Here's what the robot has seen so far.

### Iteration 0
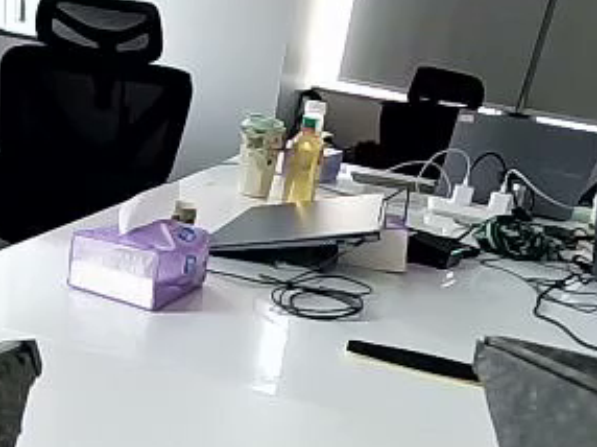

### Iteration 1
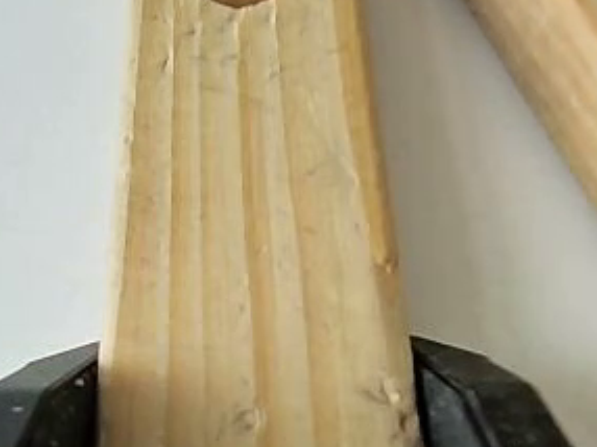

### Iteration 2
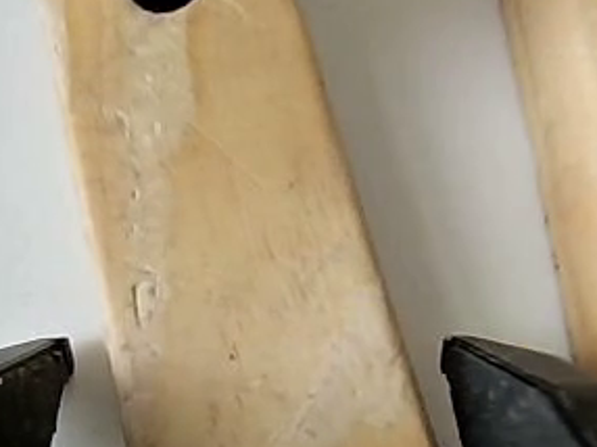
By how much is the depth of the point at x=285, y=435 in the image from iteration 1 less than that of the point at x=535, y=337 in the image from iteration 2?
1.8 inches

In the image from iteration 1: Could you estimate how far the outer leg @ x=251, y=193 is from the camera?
3.5 inches

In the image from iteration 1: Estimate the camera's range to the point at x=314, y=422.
2.8 inches

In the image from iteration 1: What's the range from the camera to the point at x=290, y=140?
3.7 inches

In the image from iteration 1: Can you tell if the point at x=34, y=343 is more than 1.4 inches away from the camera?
Yes

